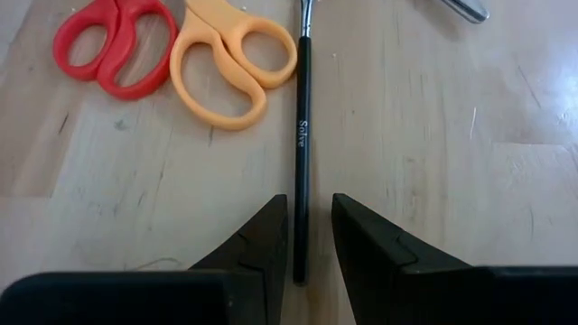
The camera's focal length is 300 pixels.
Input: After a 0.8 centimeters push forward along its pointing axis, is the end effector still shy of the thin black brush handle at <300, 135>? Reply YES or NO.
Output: YES.
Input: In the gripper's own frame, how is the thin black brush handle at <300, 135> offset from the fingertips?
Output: Left: 0.5 centimeters, up: 2.4 centimeters, forward: 2.0 centimeters.
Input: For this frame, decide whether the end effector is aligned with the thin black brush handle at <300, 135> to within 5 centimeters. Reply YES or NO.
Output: YES.
